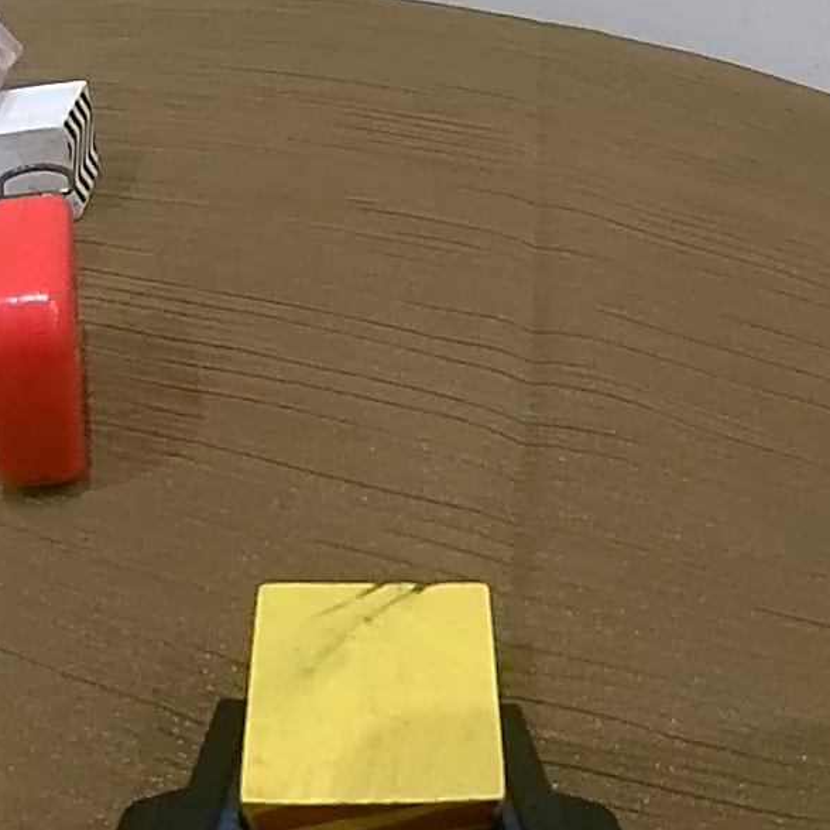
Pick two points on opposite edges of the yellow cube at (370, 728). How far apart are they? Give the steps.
Actual size ≈ 3.0 cm
Endpoints: (244, 728), (501, 728)
Apparent size = 501 − 244 = 257 px
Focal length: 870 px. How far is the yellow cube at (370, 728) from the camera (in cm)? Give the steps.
Depth = focal length × actual size / apparent size = 870 × 3.0 / 257 = 10.2 cm
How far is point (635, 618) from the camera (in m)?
0.15
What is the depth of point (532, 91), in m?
0.28
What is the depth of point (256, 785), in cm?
9.5
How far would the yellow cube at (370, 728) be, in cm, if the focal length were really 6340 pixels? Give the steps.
Depth = focal length × actual size / apparent size = 6340 × 3.0 / 257 = 74.0 cm
